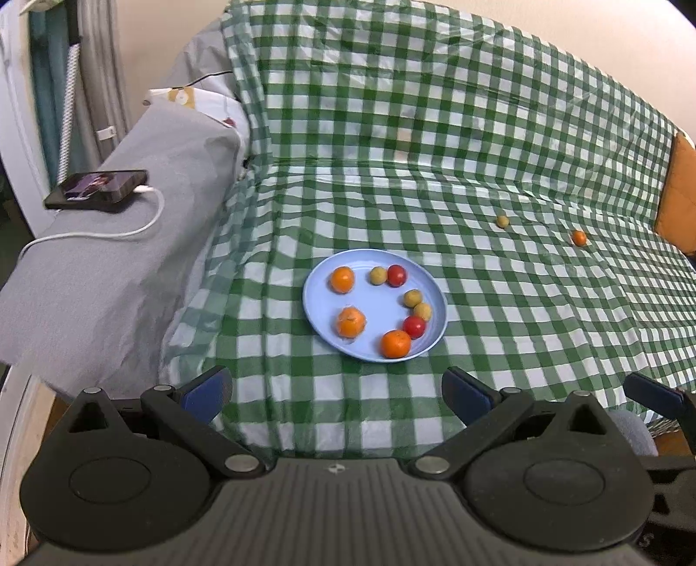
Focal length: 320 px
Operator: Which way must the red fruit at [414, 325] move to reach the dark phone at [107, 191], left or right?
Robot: left
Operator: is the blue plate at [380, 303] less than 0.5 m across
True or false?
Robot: true
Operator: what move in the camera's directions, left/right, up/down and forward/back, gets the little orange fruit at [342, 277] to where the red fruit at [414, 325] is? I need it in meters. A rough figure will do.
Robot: right: 0.09 m, down: 0.06 m and back: 0.04 m
